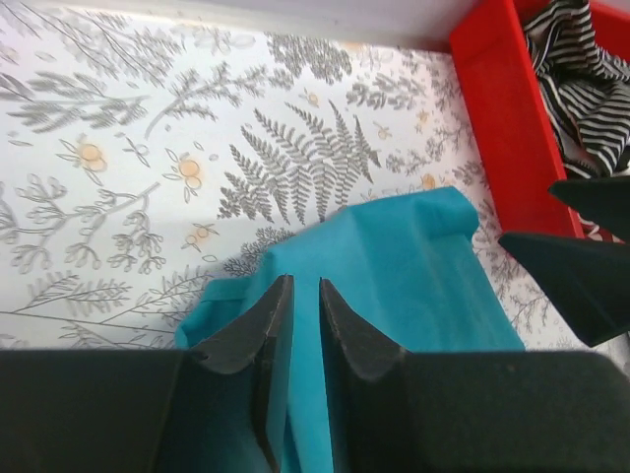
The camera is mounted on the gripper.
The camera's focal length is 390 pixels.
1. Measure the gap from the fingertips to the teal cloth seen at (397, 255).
17 cm
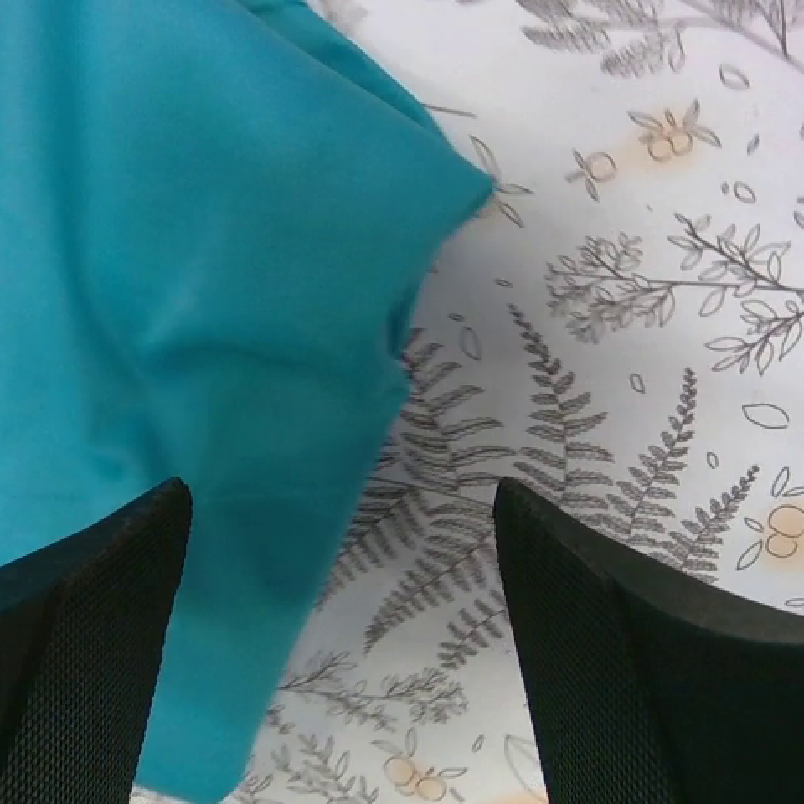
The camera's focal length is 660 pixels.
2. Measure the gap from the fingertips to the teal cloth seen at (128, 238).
7 cm
